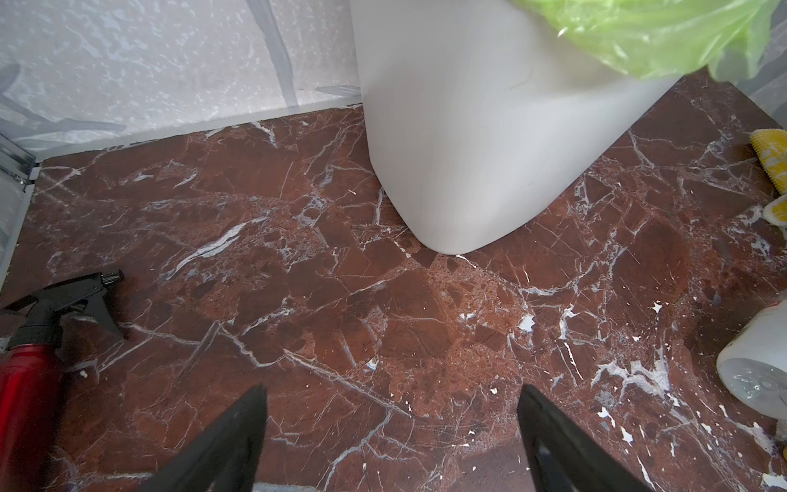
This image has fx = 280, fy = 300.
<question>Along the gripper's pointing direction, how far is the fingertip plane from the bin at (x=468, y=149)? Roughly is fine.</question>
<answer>4 inches</answer>
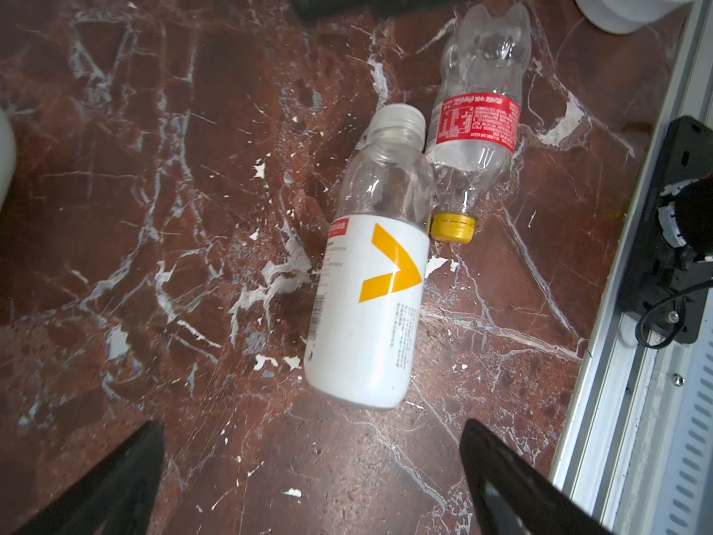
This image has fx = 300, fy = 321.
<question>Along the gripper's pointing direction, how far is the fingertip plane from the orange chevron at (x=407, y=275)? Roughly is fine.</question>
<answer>4 inches</answer>
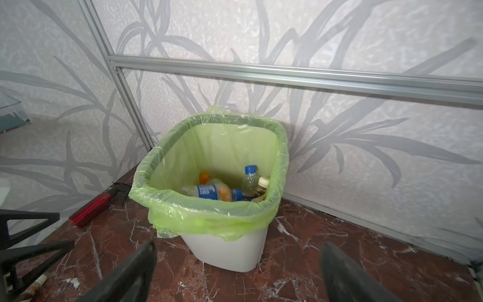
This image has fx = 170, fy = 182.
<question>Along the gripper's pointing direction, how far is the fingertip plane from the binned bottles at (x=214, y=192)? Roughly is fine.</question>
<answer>10 inches</answer>
